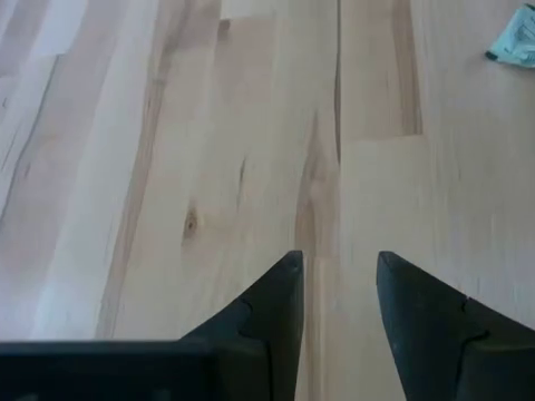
How far does the pale green paper sachet located at column 534, row 43 sit from the gripper fingertips (mm)? -> The fingertips are 161mm from the pale green paper sachet located at column 534, row 43.
